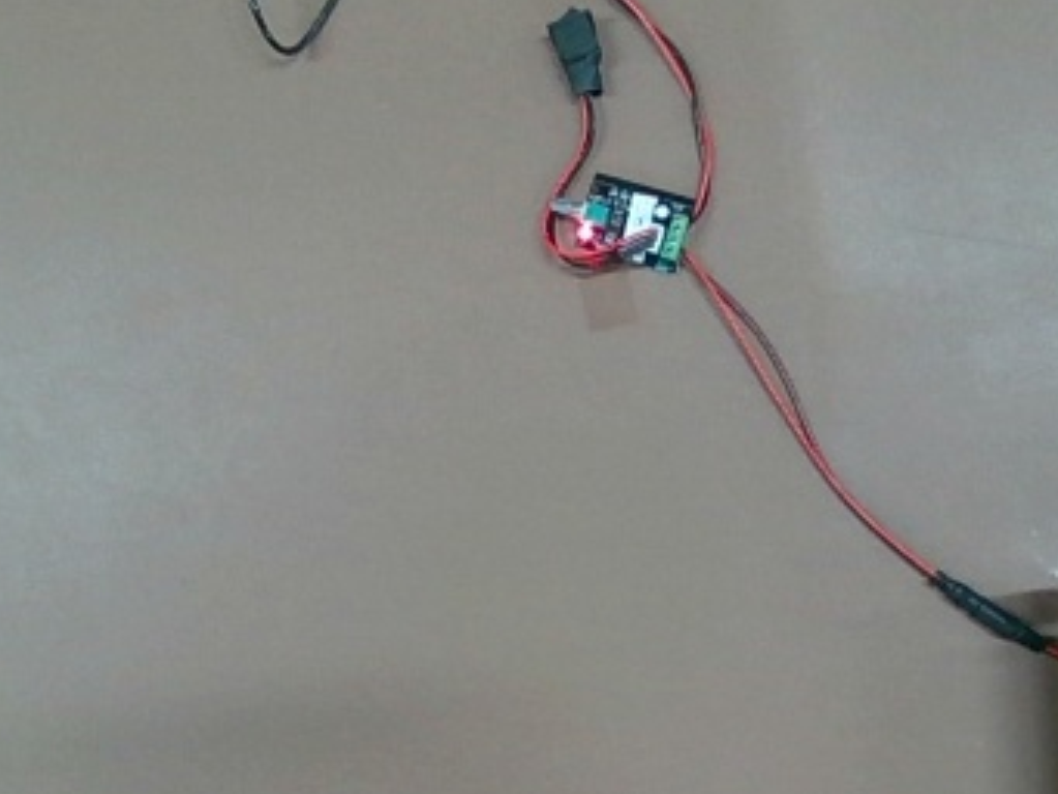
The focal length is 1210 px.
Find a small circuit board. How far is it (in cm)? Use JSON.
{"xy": [625, 209], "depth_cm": 55.3}
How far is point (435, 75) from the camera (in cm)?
57.0
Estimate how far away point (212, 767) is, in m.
0.608
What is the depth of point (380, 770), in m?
0.598
